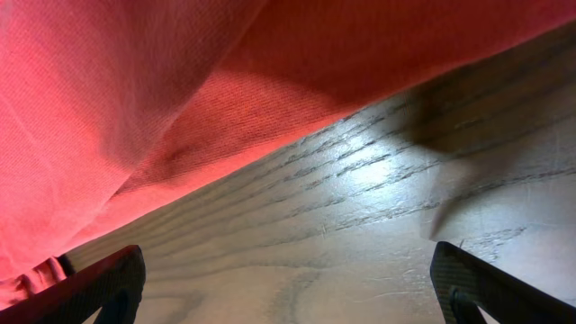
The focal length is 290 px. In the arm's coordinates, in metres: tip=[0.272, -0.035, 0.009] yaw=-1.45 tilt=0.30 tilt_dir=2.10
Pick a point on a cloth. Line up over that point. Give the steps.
Cloth: at (158, 89)
Spot straight below the gripper: (302, 219)
Gap right in the picture ≈ -0.045 m
Gap up in the picture ≈ 0.050 m
Picture right, in the arm's axes = (cos(yaw), sin(yaw)) = (cos(-1.45), sin(-1.45)) = (0.121, -0.993)
Picture up, in the arm's axes = (-sin(yaw), cos(yaw)) = (0.993, 0.121)
Move = gap right · picture right + gap up · picture up = -0.045 · (0.121, -0.993) + 0.050 · (0.993, 0.121) = (0.044, 0.051) m
New position = tip + move = (0.272, -0.035) + (0.044, 0.051) = (0.316, 0.016) m
Length of the move = √(0.044² + 0.051²) = 0.067 m
Lined up before the move (within 0.02 m)? 0.067 ≥ 0.02, so no
